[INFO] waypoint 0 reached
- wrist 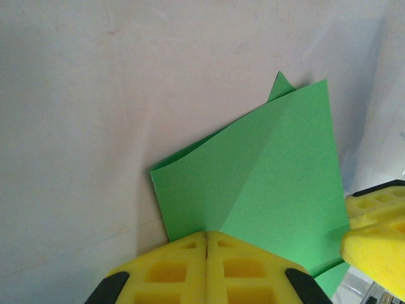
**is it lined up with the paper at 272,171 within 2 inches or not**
Yes

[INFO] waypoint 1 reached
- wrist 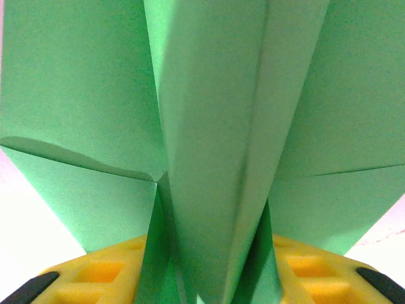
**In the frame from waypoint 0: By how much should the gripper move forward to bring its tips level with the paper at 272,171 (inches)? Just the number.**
1.0

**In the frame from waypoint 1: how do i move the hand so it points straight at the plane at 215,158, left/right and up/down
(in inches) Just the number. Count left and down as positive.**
-0.1, -1.6

